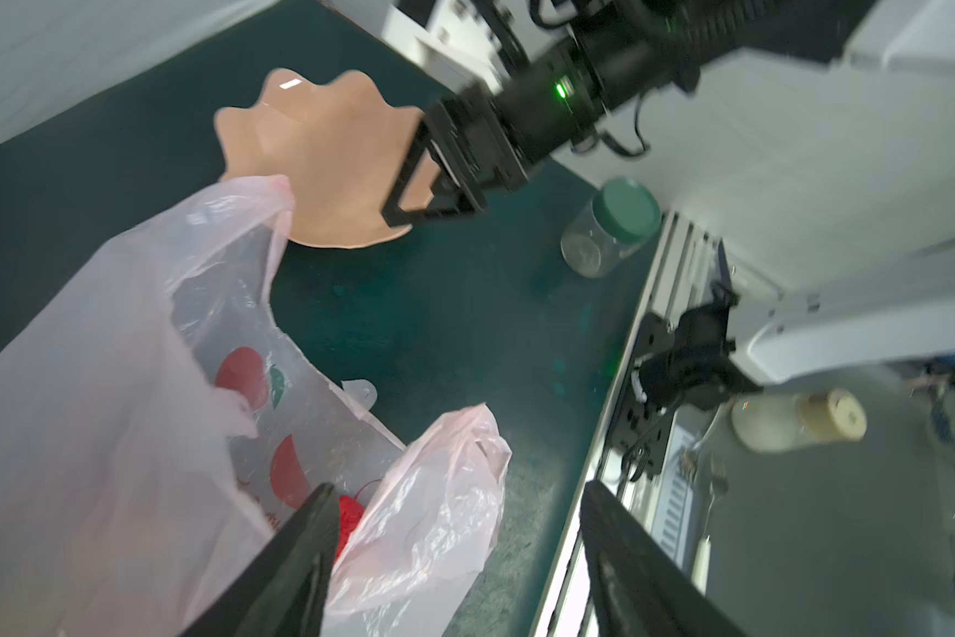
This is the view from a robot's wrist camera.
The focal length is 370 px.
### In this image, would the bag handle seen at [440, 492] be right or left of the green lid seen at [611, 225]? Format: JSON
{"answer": "left"}

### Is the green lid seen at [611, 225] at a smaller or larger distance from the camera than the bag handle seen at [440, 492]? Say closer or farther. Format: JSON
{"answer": "farther"}

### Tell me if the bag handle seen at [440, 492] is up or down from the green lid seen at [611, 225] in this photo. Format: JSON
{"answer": "down"}

